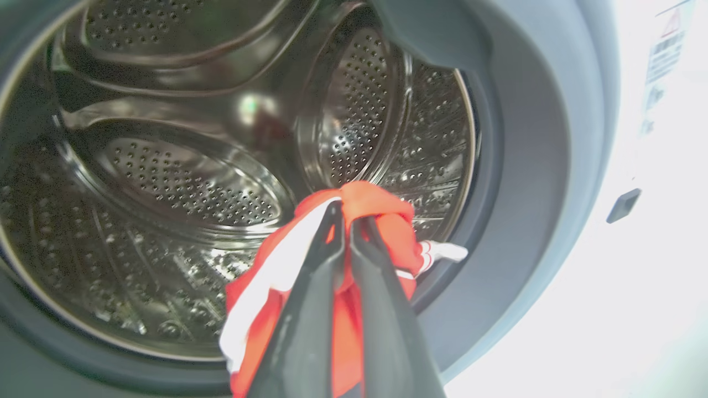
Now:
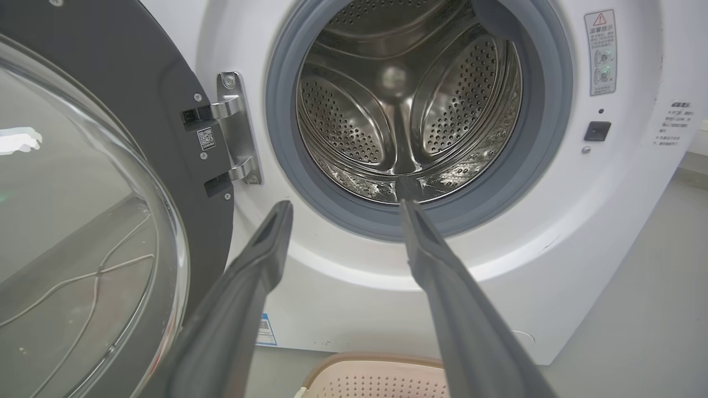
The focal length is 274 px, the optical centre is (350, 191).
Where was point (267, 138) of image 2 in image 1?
out of view
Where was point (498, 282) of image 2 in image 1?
out of view
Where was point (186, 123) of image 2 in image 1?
out of view
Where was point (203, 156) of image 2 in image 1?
out of view
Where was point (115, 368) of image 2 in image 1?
out of view
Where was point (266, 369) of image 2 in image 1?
out of view
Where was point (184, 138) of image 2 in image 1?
out of view
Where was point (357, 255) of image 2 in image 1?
out of view
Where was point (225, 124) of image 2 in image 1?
out of view
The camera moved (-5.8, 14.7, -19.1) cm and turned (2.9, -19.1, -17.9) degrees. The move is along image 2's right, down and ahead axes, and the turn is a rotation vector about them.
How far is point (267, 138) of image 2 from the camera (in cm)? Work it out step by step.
Match in image 1: out of view, so can't triangulate
Depth by eye ≈ 34.8 cm
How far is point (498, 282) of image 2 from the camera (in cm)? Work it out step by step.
Match in image 1: out of view, so can't triangulate
Depth by eye ≈ 40.5 cm
